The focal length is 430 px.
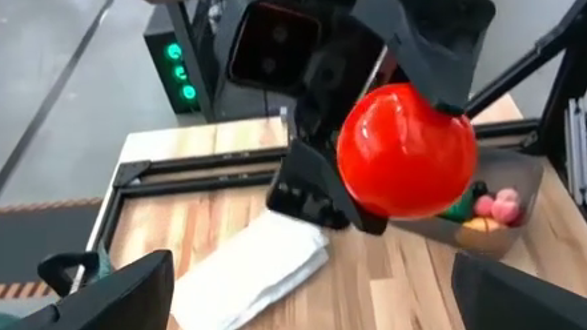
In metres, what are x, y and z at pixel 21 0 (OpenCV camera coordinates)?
(-2.709, -1.636, 4.330)

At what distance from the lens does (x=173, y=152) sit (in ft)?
2.738

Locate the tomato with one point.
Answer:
[406,152]

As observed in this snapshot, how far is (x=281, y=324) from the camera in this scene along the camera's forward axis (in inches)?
22.10

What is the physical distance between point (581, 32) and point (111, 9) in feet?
13.290

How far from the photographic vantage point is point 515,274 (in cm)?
9.1

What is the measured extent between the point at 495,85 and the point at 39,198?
228.3 cm

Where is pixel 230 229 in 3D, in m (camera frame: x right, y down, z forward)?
(-0.101, 0.105, 0.690)

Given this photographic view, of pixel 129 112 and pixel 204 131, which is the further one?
pixel 129 112

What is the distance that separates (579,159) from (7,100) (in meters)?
3.432

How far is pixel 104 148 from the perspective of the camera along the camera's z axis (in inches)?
96.47

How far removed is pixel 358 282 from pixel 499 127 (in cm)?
37.4

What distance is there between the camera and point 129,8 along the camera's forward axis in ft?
12.593

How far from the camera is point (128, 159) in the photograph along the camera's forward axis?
2.749ft

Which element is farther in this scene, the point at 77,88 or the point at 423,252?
the point at 77,88

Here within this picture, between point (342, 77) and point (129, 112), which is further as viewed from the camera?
point (129, 112)

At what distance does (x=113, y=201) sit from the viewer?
755 millimetres

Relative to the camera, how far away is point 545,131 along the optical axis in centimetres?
67.5
